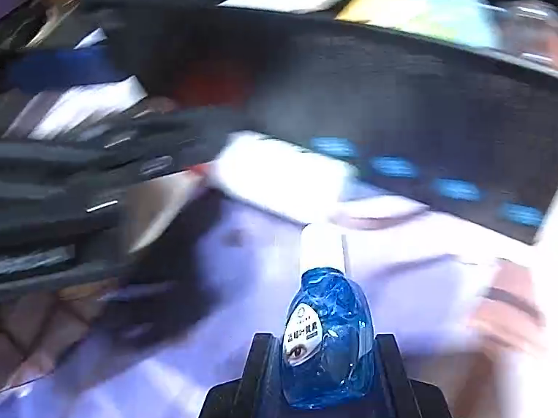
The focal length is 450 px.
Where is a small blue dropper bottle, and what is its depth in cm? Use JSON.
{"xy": [328, 337], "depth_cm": 11.8}
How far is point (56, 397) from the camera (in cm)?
14.5
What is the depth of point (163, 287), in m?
0.156
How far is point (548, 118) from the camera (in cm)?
9.2
